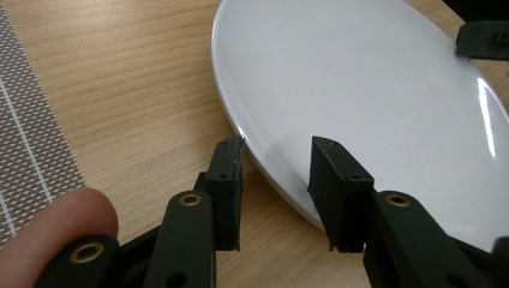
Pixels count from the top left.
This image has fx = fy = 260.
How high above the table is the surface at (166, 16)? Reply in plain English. Its height is 0.0 cm.
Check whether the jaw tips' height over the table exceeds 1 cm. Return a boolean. True.
